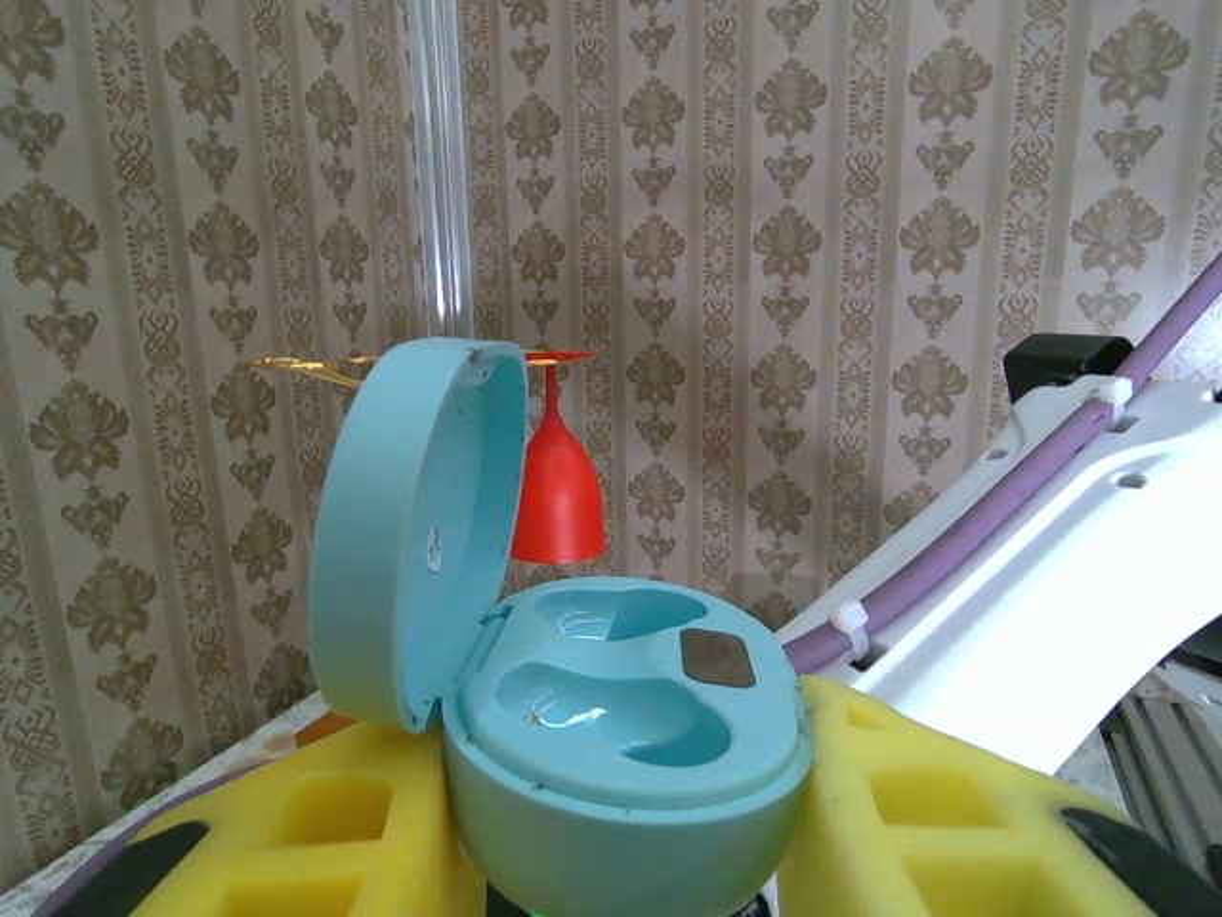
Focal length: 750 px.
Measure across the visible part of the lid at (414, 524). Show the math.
True size ≈ 3.6 cm
Opposite edges: (377, 722), (450, 339)
Size in the image = √((450 − 377)² + (722 − 339)²) = 390 px
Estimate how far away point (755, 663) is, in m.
0.086
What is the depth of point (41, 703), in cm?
52.5
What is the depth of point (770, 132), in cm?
73.3
